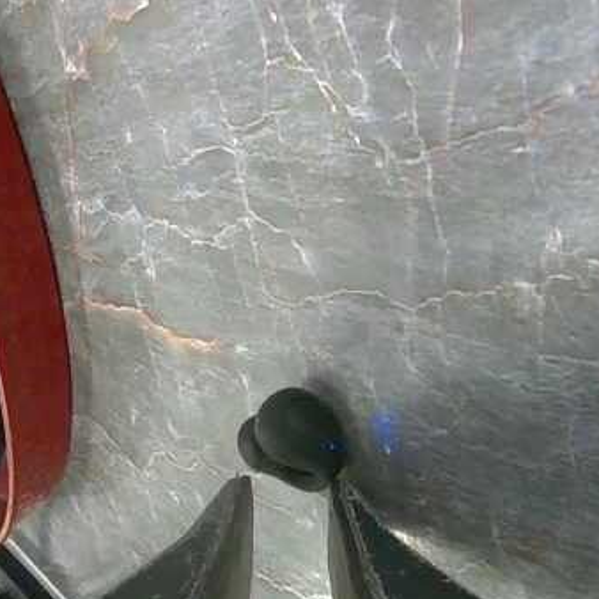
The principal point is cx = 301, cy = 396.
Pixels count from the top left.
Please provide the camera-relative position of the earbud as an (x, y, z) triple in centimeters, using the convention x right, y up, z backward.

(-0.1, -0.9, -14.1)

